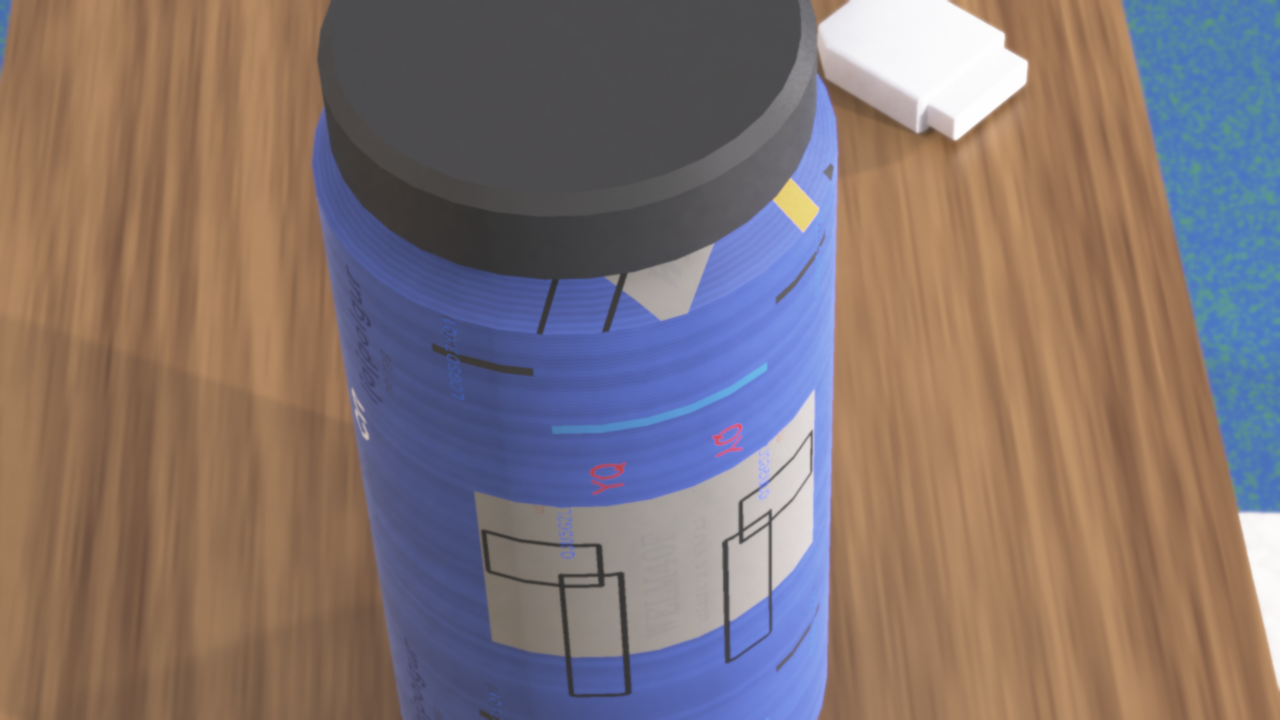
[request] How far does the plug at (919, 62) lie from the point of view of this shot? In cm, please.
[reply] 56.4 centimetres
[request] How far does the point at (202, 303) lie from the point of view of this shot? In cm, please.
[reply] 54.2 centimetres
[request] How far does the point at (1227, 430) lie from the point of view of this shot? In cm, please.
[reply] 184.1 centimetres
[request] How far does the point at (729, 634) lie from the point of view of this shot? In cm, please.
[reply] 42.3 centimetres
